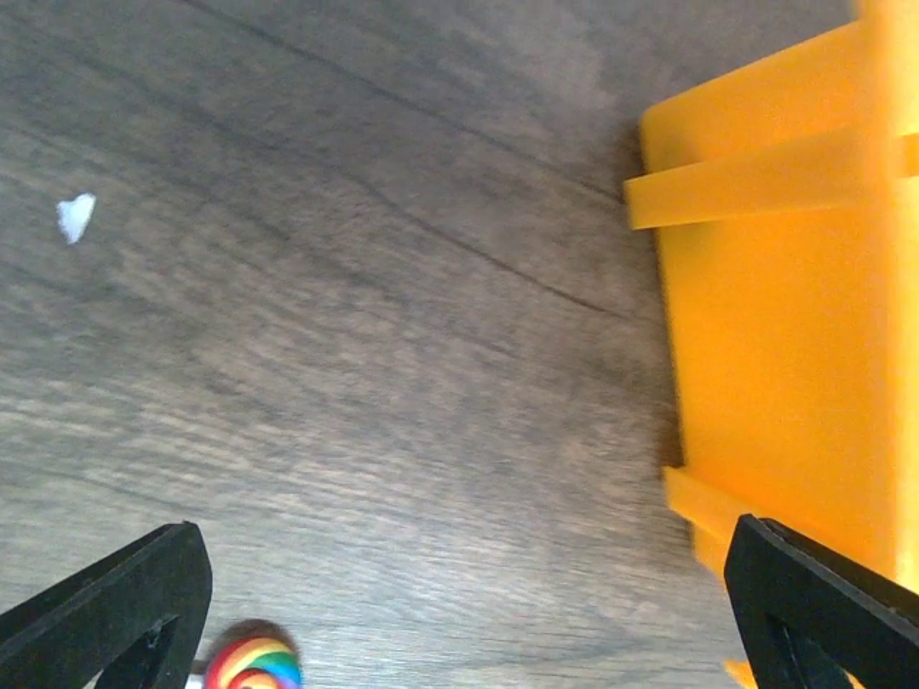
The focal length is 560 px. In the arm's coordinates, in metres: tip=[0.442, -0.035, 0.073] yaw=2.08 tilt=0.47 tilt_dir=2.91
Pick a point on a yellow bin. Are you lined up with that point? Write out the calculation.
Yellow bin: pixel (777, 193)
Going straight down, the gripper lands at: (395, 456)
Offset right in the image ≈ 0.070 m
Offset up in the image ≈ 0.063 m
Image right, in the arm's axes = (cos(yaw), sin(yaw)) = (cos(2.08), sin(2.08)) = (-0.487, 0.873)
Image up, in the arm's axes = (-sin(yaw), cos(yaw)) = (-0.873, -0.487)
Move = offset right · image right + offset up · image up = 0.070 · (-0.487, 0.873) + 0.063 · (-0.873, -0.487) = (-0.089, 0.030) m
Target = tip + move = (0.442, -0.035) + (-0.089, 0.030) = (0.353, -0.005) m
Distance to move = √((-0.089)² + 0.030²) = 0.094 m
Lined up (within 0.02 m)? 0.094 ≥ 0.02, so no
